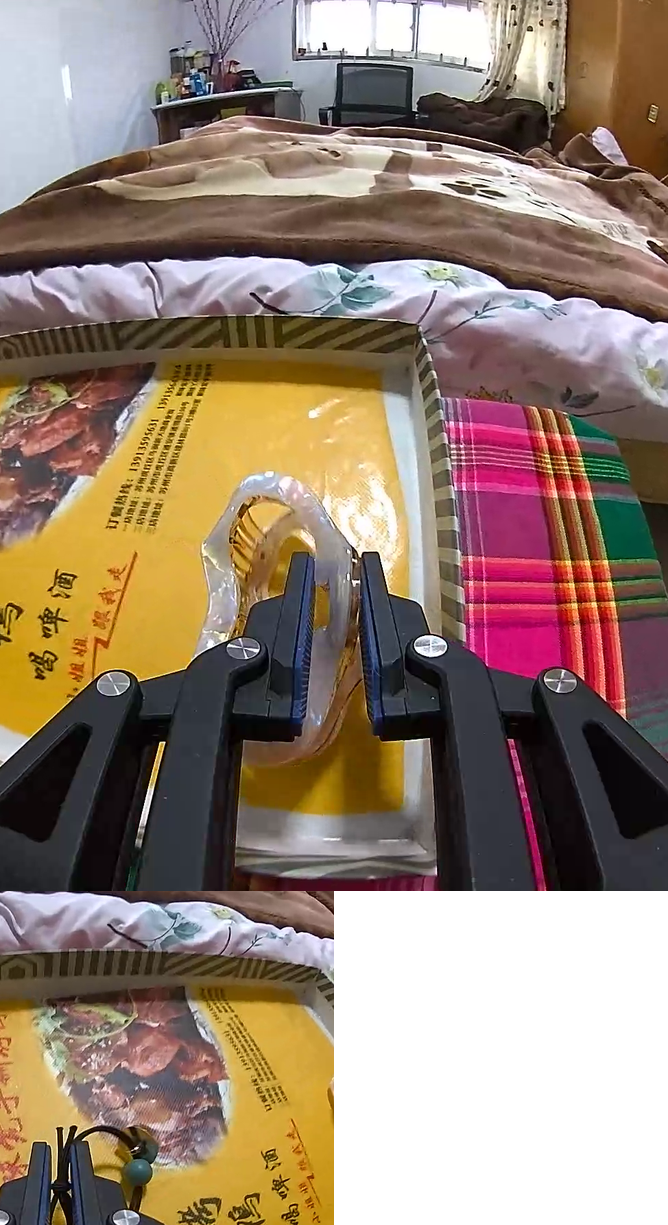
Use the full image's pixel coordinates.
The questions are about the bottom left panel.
Q: What is the distance between the glossy yellow printed sheet @ (x=251, y=1118) and the shallow box tray @ (x=123, y=965), measured point to point?
A: 13.0 centimetres
Q: Measure how far the surface at (x=124, y=1146) and the surface at (x=286, y=904) are from each other.
A: 77.9 centimetres
Q: please estimate depth for the surface at (x=124, y=1146)
A: 16.6 centimetres
Q: closer one? the shallow box tray @ (x=123, y=965) / the surface at (x=286, y=904)
A: the shallow box tray @ (x=123, y=965)
Q: I'd like the distance from the camera to the glossy yellow printed sheet @ (x=251, y=1118).
A: 20.5 centimetres
Q: For this image, determine the depth of the surface at (x=271, y=956).
A: 52.1 centimetres
Q: i need the depth for the surface at (x=275, y=1156)
A: 19.4 centimetres
